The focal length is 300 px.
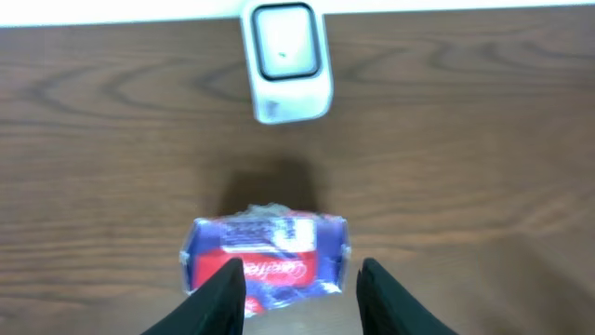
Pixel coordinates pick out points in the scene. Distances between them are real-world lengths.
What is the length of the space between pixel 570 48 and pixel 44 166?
2.459 feet

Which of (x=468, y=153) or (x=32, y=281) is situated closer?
(x=32, y=281)

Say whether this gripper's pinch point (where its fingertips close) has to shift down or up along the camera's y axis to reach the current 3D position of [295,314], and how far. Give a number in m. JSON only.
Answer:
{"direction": "down", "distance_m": 0.126}

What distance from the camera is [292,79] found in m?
0.329

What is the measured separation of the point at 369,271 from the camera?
0.266ft

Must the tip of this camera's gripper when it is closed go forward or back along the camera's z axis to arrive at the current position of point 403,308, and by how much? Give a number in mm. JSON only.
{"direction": "back", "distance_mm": 32}

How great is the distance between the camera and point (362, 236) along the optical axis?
1.174 feet

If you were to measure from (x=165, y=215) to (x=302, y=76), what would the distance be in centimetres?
21.9

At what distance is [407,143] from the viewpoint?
1.298 feet

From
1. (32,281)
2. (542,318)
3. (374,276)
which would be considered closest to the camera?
(374,276)

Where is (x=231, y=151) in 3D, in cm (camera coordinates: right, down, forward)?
(-8.4, -2.1, 36.9)

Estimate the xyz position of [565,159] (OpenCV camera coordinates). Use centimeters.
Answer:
(36.9, -1.2, 41.4)

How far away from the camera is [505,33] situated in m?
0.463

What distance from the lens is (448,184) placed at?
0.386m

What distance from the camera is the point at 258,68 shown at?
1.057ft

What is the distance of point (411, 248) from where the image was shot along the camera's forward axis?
359mm

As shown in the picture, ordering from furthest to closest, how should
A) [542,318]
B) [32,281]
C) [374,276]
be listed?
[542,318], [32,281], [374,276]

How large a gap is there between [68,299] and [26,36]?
1.071 feet

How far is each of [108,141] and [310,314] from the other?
1.009ft

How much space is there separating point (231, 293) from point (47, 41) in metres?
0.465

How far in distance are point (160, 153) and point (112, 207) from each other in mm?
79

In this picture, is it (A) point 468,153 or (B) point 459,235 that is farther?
(A) point 468,153

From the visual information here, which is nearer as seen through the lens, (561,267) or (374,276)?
(374,276)

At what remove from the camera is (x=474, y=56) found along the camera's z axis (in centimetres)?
44.5

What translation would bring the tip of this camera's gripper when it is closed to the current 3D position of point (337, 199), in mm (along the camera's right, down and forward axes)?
(46, 4, 272)

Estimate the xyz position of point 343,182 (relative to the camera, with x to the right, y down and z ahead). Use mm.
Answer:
(54, 18, 373)

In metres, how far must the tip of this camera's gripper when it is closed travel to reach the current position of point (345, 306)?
0.274
